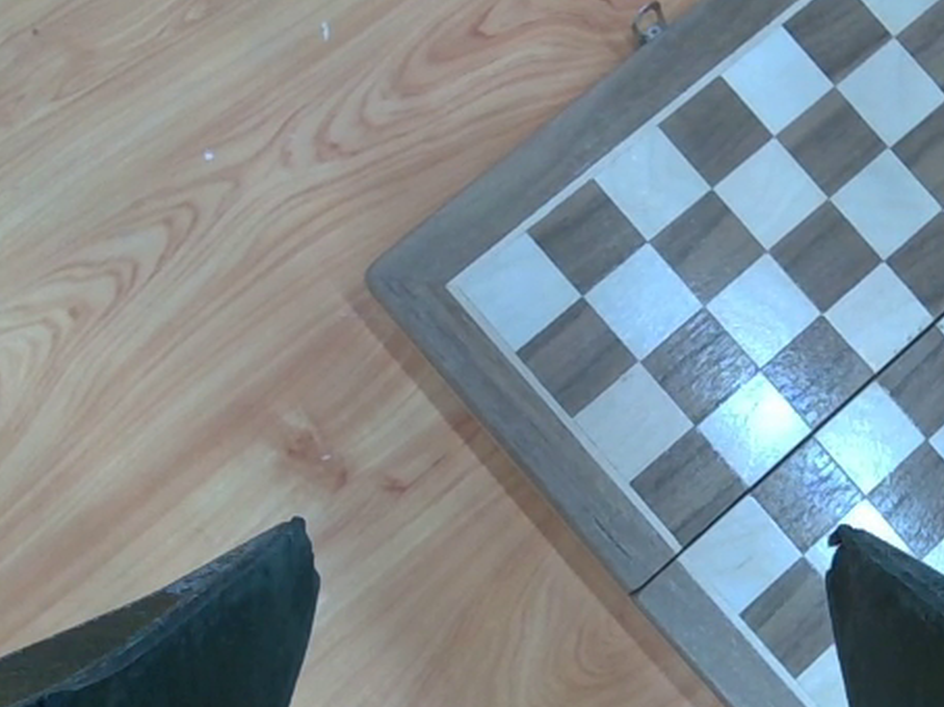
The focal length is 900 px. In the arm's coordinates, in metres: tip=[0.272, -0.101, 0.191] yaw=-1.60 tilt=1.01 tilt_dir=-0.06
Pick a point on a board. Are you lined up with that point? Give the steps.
Board: at (766, 204)
Where the gripper would land if lowered vertically: (547, 543)
Gap right in the picture ~ 0.075 m
Gap up in the picture ~ 0.121 m
Picture right, in the arm's axes = (cos(yaw), sin(yaw)) = (cos(-1.60), sin(-1.60)) = (-0.029, -1.000)
Picture up, in the arm's axes = (-sin(yaw), cos(yaw)) = (1.000, -0.029)
Move = gap right * picture right + gap up * picture up = 0.075 * (-0.029, -1.000) + 0.121 * (1.000, -0.029) = (0.119, -0.079) m
Goal = tip + move = (0.272, -0.101) + (0.119, -0.079) = (0.391, -0.180) m
Length of the move = sqrt(0.119**2 + (-0.079)**2) = 0.143 m
Lined up (within 0.02 m)? 0.143 >= 0.02, so no
